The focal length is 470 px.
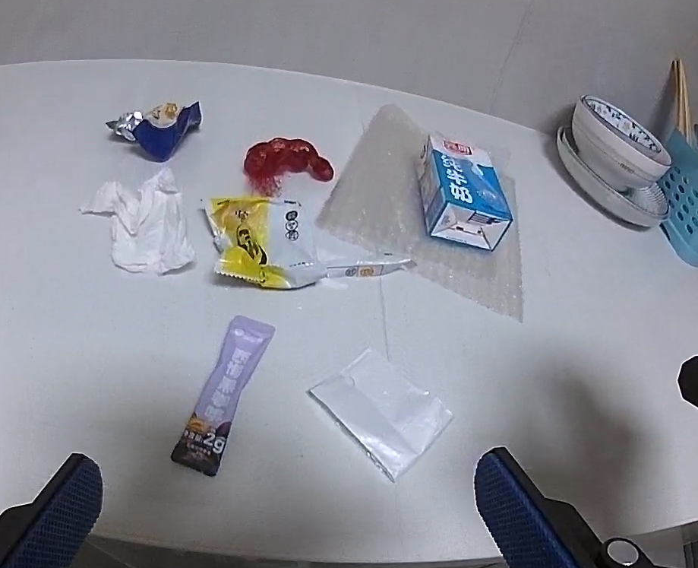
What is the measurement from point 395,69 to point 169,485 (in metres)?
0.55

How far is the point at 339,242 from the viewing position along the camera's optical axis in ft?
1.21

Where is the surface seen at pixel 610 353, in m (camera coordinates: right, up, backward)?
(0.240, -0.056, -0.375)

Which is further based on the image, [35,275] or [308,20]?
[308,20]

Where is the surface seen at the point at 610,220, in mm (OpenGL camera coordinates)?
(337, 87, -531)

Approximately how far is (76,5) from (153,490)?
0.57 meters

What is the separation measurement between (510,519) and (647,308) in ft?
1.50

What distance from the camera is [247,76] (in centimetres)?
53.4

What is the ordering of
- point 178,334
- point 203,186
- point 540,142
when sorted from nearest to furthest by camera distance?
point 178,334, point 203,186, point 540,142

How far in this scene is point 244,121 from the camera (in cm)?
46.1

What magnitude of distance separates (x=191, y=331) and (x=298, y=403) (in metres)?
0.08

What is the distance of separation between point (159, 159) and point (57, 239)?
0.404ft

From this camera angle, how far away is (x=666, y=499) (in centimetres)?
29.1

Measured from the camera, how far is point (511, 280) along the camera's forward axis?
0.40 meters

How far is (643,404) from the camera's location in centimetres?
34.8

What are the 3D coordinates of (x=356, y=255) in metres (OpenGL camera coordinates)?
(0.006, 0.023, -0.366)

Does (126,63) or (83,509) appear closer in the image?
(83,509)

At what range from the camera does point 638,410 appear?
1.122 ft

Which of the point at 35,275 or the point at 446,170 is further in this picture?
the point at 446,170

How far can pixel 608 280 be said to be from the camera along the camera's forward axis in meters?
0.44

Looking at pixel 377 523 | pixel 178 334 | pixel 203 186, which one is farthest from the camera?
pixel 203 186

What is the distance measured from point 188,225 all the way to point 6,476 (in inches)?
8.89

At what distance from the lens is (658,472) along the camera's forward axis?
30.6 centimetres
